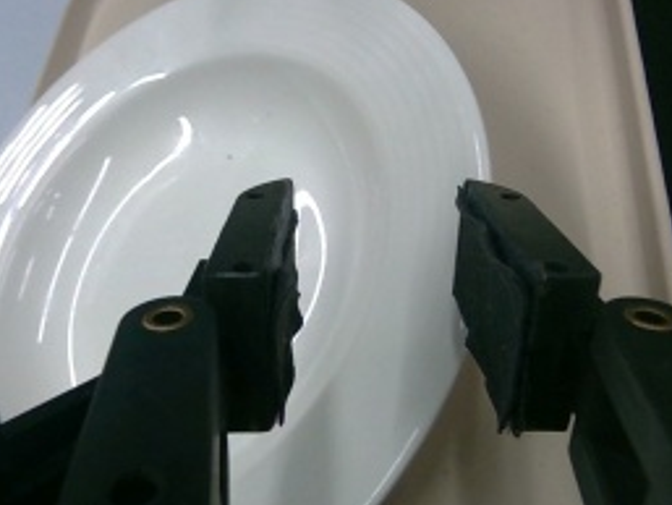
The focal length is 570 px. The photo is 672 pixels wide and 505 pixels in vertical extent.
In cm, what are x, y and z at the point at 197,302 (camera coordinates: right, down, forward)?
(-1.9, 0.7, 7.8)

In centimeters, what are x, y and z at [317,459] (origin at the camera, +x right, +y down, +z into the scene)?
(-0.4, 4.7, 13.0)

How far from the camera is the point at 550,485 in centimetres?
12.8

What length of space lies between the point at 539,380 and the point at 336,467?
61 millimetres

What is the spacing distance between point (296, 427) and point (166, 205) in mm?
115

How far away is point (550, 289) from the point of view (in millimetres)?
76

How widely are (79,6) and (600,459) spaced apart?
335 mm

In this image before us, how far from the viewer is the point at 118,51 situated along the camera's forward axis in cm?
22.0

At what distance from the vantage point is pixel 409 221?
14.4 centimetres

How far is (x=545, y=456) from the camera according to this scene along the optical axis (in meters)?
0.13

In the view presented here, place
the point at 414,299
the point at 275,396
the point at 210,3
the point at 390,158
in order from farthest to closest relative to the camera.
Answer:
the point at 210,3
the point at 390,158
the point at 414,299
the point at 275,396

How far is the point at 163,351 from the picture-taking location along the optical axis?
6.8cm

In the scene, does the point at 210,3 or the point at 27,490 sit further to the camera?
the point at 210,3

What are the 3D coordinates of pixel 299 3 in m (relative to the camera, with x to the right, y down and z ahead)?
(-0.012, -0.083, 0.187)

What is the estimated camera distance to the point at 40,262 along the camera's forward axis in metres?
0.21

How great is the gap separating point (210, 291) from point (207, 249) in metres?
0.12

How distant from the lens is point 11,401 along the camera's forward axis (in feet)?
0.63

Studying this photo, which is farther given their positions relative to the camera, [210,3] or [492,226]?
[210,3]

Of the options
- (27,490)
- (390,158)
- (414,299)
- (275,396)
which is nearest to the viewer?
(27,490)

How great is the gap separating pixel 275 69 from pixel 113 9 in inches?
6.69

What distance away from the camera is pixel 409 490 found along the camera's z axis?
14.1 centimetres

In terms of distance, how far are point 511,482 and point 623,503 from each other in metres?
0.07

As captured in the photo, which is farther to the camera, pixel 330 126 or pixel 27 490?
pixel 330 126
